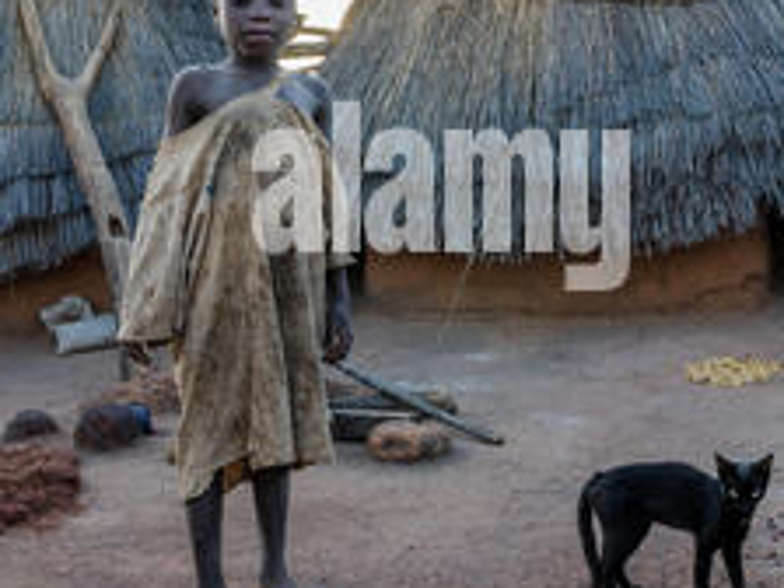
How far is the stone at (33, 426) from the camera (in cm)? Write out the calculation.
Edges: (0, 436), (59, 424)
True span: about 27.4 cm
Apparent span = sqrt((59 - 0)^2 + (436 - 424)^2) = 60 px
Focal length: about 1120 px
Depth = focal length * true span / apparent span = 1120 * 27.4 / 60 = 511.5 cm
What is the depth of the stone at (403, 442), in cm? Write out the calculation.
Edges: (365, 442), (451, 442)
True span: about 35.0 cm
Apparent span = 451 - 365 = 86 px
Depth = focal length * true span / apparent span = 1120 * 35.0 / 86 = 455.8 cm
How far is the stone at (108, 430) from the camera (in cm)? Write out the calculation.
Edges: (73, 430), (152, 422)
True span: about 34.2 cm
Apparent span = sqrt((152 - 73)^2 + (430 - 422)^2) = 79 px
Depth = focal length * true span / apparent span = 1120 * 34.2 / 79 = 484.9 cm
